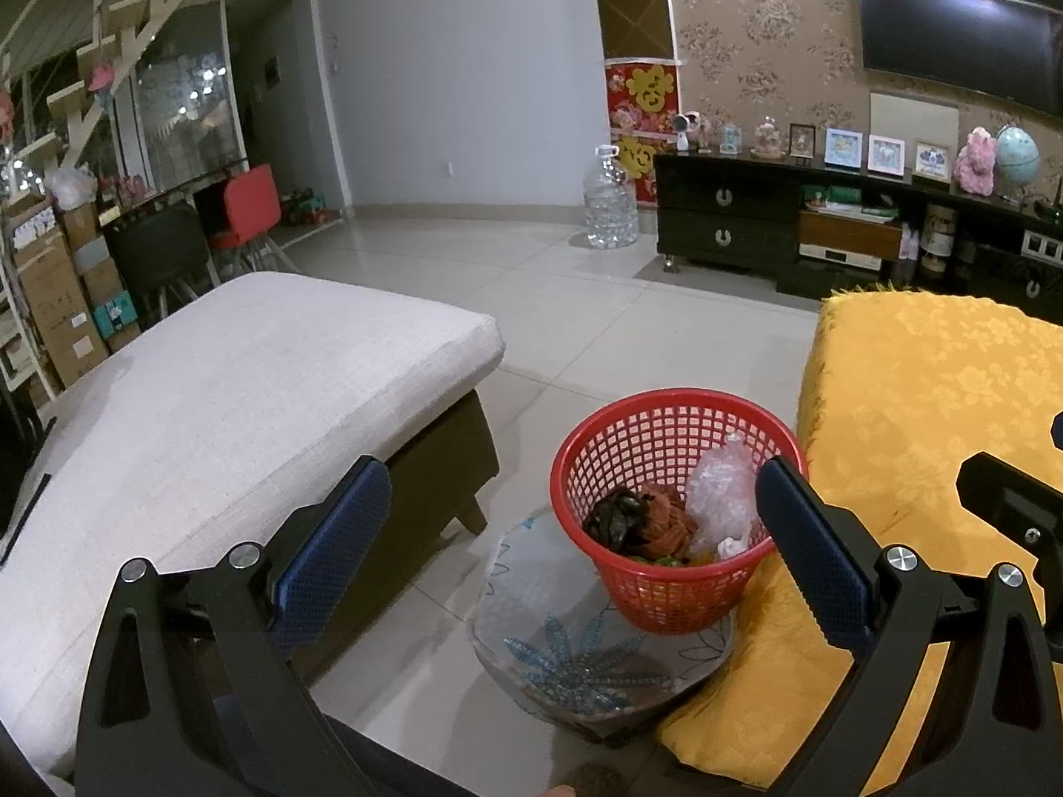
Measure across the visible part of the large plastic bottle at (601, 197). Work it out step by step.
True size ≈ 21.5 cm
Edges: (584, 199), (634, 194)
Size in pixels = √((634 - 584)² + (199 - 194)²) = 50 px
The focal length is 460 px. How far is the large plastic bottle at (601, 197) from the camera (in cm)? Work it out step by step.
Distance = focal length × true size / size in pixels = 460 × 21.5 / 50 = 197.8 cm
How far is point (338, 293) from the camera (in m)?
0.693
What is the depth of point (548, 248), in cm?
199.6
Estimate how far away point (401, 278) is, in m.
1.955
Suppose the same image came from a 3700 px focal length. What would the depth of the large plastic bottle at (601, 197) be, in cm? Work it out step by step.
Distance = focal length × true size / size in pixels = 3700 × 21.5 / 50 = 1591.0 cm
